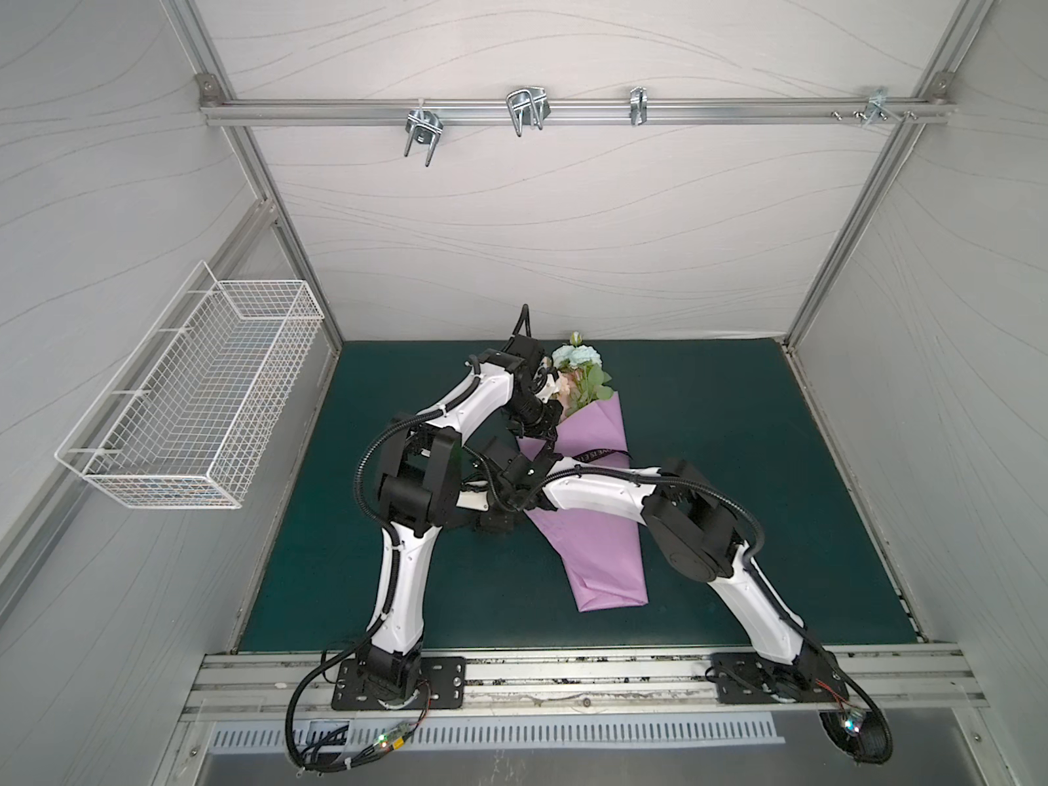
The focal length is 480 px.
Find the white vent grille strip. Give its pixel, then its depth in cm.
(425, 735), 71.2 cm
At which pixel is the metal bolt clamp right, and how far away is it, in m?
(876, 103), 0.783 m
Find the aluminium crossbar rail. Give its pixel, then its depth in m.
(217, 112), 0.789 m
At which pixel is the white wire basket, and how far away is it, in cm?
(213, 410), 70.6 cm
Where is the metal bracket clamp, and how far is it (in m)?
(638, 111), 0.801 m
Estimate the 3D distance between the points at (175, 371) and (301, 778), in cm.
60.4
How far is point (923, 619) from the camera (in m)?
0.865
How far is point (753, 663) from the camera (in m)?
0.767
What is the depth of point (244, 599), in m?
0.877
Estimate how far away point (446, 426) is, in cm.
59.4
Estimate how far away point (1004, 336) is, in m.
0.705
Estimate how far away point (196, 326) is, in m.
0.725
